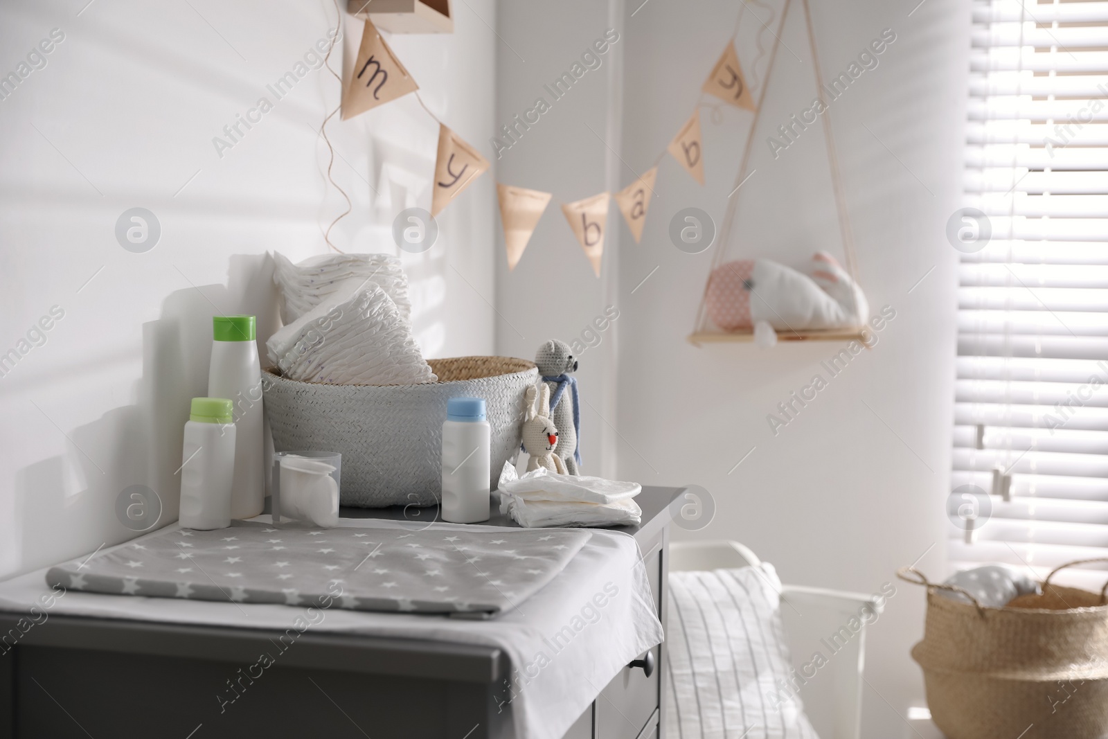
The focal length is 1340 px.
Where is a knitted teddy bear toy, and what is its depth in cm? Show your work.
Location: (562, 400)
Edges: (553, 339), (574, 473)
Apparent span = √((574 − 553)² + (473 − 339)²) = 136 px
Actual span ≈ 17.2 cm
Depth = focal length × actual span ÷ apparent span = 1340 × 17.2 ÷ 136 = 169.5 cm
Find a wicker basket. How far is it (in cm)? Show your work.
Location: (398, 426)
Edges: (274, 441), (522, 408)
Apparent span = √((522 − 274)² + (441 − 408)²) = 250 px
Actual span ≈ 27.8 cm
Depth = focal length × actual span ÷ apparent span = 1340 × 27.8 ÷ 250 = 149.0 cm
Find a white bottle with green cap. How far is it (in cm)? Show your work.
Location: (246, 406)
Edges: (230, 316), (253, 515)
Apparent span = √((253 − 230)² + (515 − 316)²) = 200 px
Actual span ≈ 21.6 cm
Depth = focal length × actual span ÷ apparent span = 1340 × 21.6 ÷ 200 = 144.7 cm
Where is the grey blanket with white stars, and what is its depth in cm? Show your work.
Location: (335, 565)
Edges: (47, 574), (587, 539)
Apparent span = √((587 − 47)² + (574 − 539)²) = 541 px
Actual span ≈ 49.9 cm
Depth = focal length × actual span ÷ apparent span = 1340 × 49.9 ÷ 541 = 123.6 cm
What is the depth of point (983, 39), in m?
2.505
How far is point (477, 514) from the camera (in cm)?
144.2
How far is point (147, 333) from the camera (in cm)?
140.9
